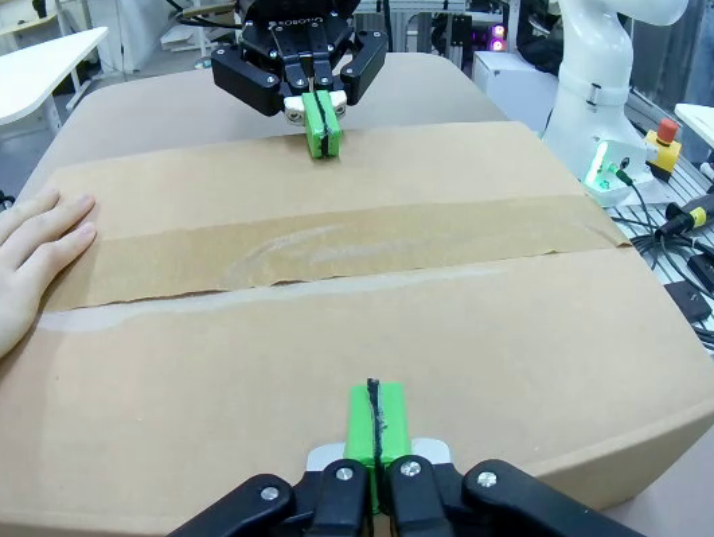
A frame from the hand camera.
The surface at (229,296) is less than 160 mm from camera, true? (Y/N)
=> N
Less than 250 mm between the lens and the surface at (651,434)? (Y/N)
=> Y
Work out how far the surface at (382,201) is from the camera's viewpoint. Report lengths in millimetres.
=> around 261 mm
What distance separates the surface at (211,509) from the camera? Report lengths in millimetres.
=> around 89 mm
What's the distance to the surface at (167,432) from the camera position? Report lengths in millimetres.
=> around 149 mm
